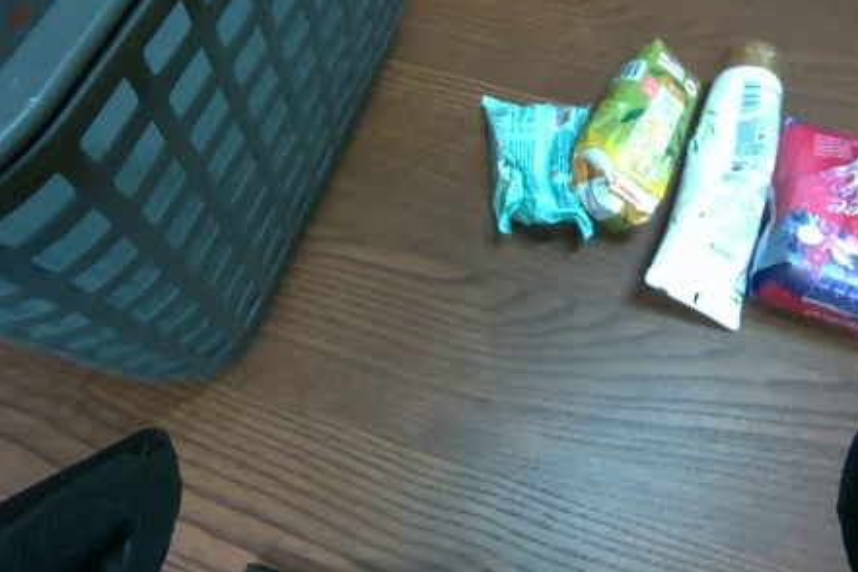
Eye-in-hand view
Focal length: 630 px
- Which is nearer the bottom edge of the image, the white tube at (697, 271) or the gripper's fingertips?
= the gripper's fingertips
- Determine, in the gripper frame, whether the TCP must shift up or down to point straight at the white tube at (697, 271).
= down
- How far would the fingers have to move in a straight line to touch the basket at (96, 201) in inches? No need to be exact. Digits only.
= 7
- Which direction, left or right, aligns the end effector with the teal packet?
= right
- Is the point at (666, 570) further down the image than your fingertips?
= yes
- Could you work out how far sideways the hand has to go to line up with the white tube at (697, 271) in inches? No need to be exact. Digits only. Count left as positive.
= -5
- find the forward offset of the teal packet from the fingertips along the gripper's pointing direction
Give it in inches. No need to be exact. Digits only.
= 15
